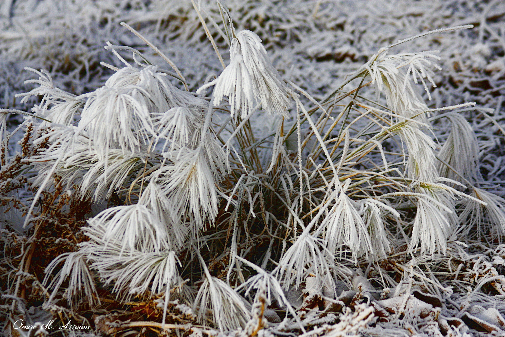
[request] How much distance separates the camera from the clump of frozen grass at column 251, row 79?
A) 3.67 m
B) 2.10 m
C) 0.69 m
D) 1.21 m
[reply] C)
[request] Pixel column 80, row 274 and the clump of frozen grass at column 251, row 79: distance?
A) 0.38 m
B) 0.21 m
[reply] A)
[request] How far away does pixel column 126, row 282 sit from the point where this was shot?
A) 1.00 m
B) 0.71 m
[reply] B)
